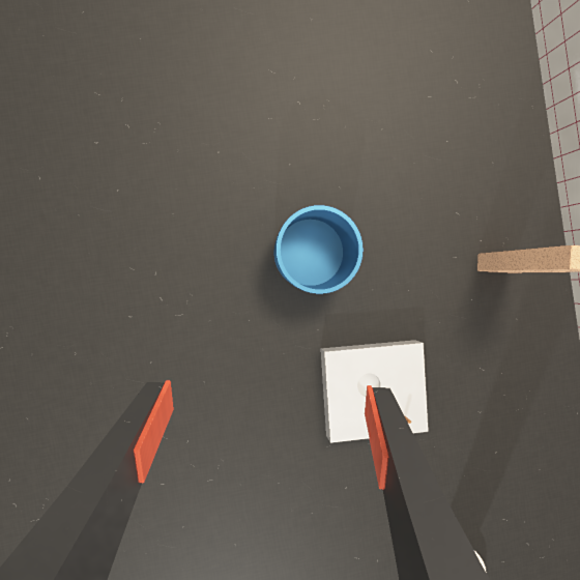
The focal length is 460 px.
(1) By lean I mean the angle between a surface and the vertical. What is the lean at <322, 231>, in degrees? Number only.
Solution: 90
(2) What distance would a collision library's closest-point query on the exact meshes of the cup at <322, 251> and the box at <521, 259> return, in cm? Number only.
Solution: 16.0
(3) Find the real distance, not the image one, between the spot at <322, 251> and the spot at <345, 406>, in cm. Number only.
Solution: 17.5
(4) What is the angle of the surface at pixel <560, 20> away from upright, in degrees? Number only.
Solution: 0
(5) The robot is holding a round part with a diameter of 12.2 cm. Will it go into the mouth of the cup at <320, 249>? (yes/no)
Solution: No.
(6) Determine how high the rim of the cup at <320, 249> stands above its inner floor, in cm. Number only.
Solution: 5.6
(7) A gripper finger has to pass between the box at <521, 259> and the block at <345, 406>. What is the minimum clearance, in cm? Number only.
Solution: 11.2
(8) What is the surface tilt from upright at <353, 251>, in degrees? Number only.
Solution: 3
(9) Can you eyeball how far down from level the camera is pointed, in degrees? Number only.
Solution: 83
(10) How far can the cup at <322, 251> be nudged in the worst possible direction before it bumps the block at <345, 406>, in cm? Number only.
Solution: 6.8
